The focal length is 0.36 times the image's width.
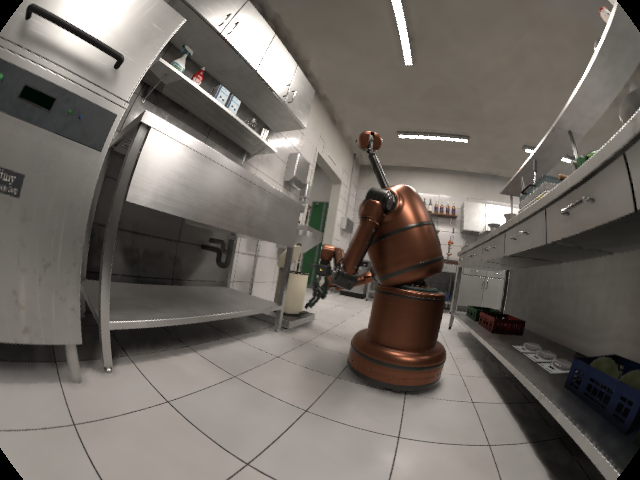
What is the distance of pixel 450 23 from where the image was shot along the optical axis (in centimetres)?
123.3

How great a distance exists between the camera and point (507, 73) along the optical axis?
1.487m

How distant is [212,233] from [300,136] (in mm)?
1641

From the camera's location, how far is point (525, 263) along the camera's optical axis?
1.094 m

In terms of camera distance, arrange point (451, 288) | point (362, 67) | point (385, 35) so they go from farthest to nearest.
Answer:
point (451, 288) > point (362, 67) > point (385, 35)

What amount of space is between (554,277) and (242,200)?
220.4 centimetres

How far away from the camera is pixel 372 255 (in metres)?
1.092

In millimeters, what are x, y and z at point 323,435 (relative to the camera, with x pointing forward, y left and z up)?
(518, -11, -590)

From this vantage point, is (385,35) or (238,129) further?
(385,35)

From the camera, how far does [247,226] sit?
1091 millimetres

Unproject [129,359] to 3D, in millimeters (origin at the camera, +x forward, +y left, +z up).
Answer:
(595, 749, -470)

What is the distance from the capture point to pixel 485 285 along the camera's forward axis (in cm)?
311.3

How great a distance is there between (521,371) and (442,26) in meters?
2.733

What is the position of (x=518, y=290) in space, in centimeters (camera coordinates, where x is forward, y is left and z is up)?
(169.5, -203.2, -51.7)

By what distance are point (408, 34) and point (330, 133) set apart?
2002 mm

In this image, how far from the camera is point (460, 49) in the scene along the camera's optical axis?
58.98 inches

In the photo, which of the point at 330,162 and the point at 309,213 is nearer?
the point at 330,162

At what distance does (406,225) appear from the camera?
0.979 meters

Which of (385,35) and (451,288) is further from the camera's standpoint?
(451,288)

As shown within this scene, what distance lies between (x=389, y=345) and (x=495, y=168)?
457.4cm

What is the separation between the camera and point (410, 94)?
248.6 cm

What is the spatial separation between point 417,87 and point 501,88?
3.707 ft

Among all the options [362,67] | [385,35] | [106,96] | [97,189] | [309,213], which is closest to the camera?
[106,96]
